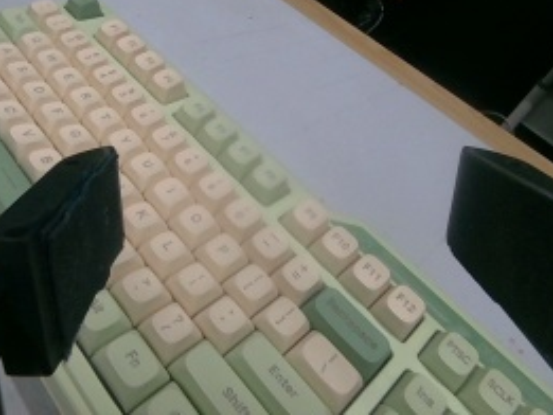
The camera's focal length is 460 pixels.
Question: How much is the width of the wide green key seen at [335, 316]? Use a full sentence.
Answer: A gripper closing on the wide green key seen at [335, 316] needs an opening of about 0.016 m.

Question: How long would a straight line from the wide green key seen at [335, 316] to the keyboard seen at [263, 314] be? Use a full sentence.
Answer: Taking depth into account, the wide green key seen at [335, 316] and the keyboard seen at [263, 314] are 0.030 m apart.

